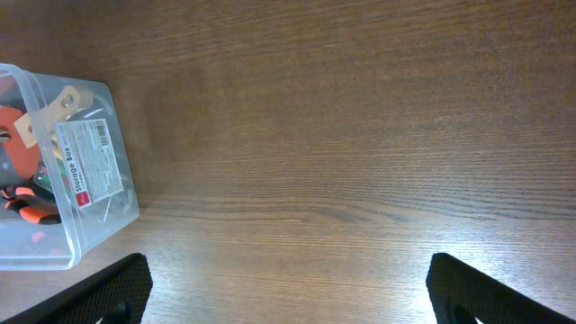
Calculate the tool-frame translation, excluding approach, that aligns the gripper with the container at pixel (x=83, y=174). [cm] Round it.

Left 19 cm, down 5 cm

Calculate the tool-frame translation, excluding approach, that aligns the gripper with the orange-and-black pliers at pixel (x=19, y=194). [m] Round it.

Left 0.34 m, down 0.12 m

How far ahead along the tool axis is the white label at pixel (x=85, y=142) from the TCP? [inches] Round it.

7 in

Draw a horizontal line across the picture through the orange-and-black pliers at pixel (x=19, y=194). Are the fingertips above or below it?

Below

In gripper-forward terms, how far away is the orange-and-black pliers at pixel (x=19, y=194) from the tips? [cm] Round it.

24 cm

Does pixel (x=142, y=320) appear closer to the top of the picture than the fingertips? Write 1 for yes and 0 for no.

0

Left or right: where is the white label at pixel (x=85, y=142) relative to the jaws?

Left

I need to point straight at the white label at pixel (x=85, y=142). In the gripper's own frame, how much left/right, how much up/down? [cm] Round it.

Left 19 cm, down 3 cm

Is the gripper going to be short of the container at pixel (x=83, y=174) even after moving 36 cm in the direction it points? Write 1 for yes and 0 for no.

0

